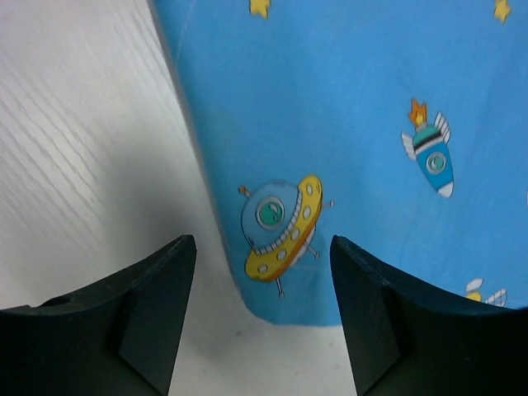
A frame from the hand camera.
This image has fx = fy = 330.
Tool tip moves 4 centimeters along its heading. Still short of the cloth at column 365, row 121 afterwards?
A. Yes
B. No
A
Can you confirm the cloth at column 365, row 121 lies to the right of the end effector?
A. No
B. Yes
B
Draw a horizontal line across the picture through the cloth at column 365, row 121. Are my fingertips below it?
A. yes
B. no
A
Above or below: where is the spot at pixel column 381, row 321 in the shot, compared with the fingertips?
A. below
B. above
A
